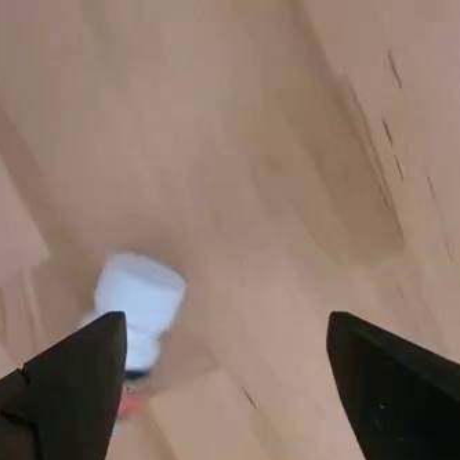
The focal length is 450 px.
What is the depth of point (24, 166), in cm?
19.4
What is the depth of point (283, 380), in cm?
19.9
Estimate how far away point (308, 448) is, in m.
0.204
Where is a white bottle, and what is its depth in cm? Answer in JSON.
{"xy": [140, 289], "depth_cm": 17.1}
